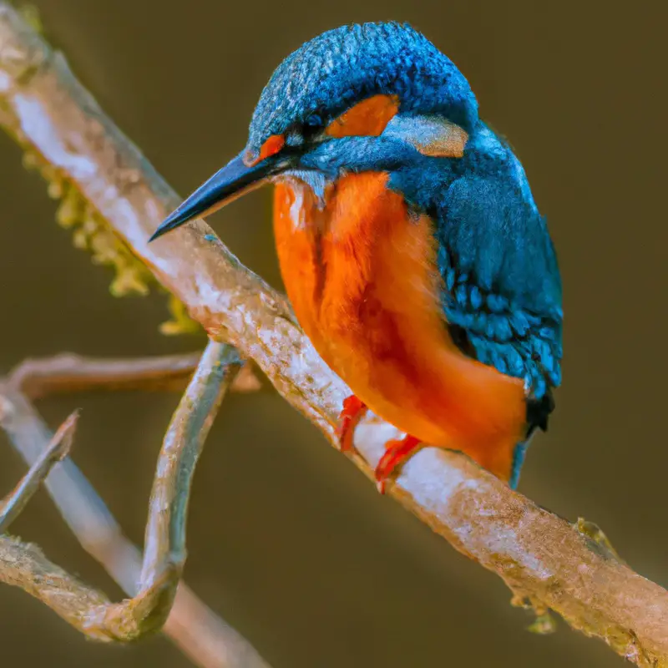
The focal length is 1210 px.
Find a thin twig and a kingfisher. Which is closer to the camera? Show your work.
Thin twig: at (174, 494), depth: about 29.3 cm
Kingfisher: at (405, 243), depth: about 24.9 cm
Comparison: 24.9 < 29.3
Closer to the camera: kingfisher
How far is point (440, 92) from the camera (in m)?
0.244
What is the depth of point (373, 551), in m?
0.381
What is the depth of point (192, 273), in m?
0.313
